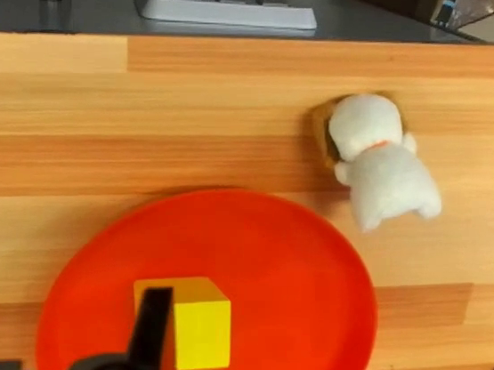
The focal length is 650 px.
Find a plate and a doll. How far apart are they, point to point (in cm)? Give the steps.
Plate: pixel (289, 271), depth ≈ 36.6 cm
Doll: pixel (386, 173), depth ≈ 32.1 cm
Offset in the image plane ≈ 6.7 cm
Depth offset = 36.6 − 32.1 = 4.5 cm
Distance = √(offset in the image plane² + depth offset²) = √(6.7² + 4.5²) = 8.1 cm
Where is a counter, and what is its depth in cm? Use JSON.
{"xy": [209, 108], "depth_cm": 32.6}
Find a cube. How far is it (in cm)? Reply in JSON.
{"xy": [203, 335], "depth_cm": 33.9}
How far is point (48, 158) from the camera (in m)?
0.33
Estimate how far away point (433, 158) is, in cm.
36.3
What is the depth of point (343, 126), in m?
0.33
